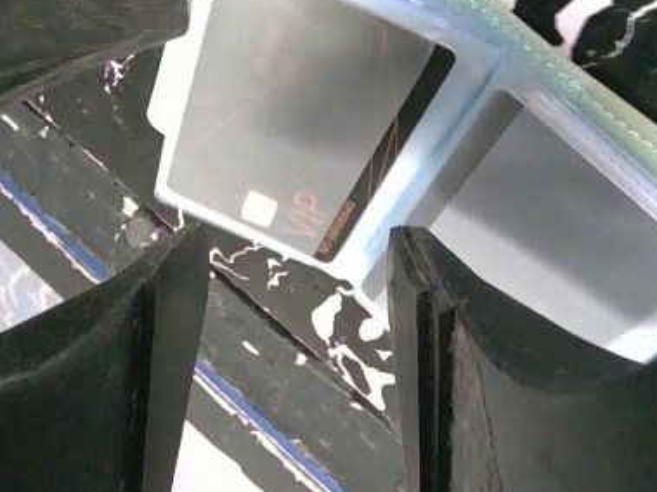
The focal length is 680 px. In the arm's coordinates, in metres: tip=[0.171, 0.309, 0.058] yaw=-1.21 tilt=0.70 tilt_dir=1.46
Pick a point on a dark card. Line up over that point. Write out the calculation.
Dark card: at (290, 111)
Spot straight below the gripper: (375, 172)
Gap right in the image ≈ -0.022 m
Gap up in the image ≈ 0.012 m
Image right, in the arm's axes = (cos(yaw), sin(yaw)) = (cos(-1.21), sin(-1.21)) = (0.353, -0.936)
Image up, in the arm's axes = (-sin(yaw), cos(yaw)) = (0.936, 0.353)
Move = gap right × image right + gap up × image up = -0.022 × (0.353, -0.936) + 0.012 × (0.936, 0.353) = (0.003, 0.025) m
New position = tip + move = (0.171, 0.309) + (0.003, 0.025) = (0.174, 0.334) m
Length of the move = √(0.003² + 0.025²) = 0.025 m
Lined up before moving (within 0.02 m)? 0.025 ≥ 0.02, so no
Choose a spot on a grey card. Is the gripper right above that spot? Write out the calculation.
Grey card: at (559, 241)
Spot straight below the gripper: (375, 172)
Gap right in the image ≈ 0.048 m
Gap up in the image ≈ 0.002 m
Image right, in the arm's axes = (cos(yaw), sin(yaw)) = (cos(-1.21), sin(-1.21)) = (0.353, -0.936)
Image up, in the arm's axes = (-sin(yaw), cos(yaw)) = (0.936, 0.353)
Move = gap right × image right + gap up × image up = 0.048 × (0.353, -0.936) + 0.002 × (0.936, 0.353) = (0.019, -0.044) m
New position = tip + move = (0.171, 0.309) + (0.019, -0.044) = (0.190, 0.265) m
Length of the move = √(0.019² + (-0.044)²) = 0.048 m
Lined up (within 0.02 m)? 0.048 ≥ 0.02, so no
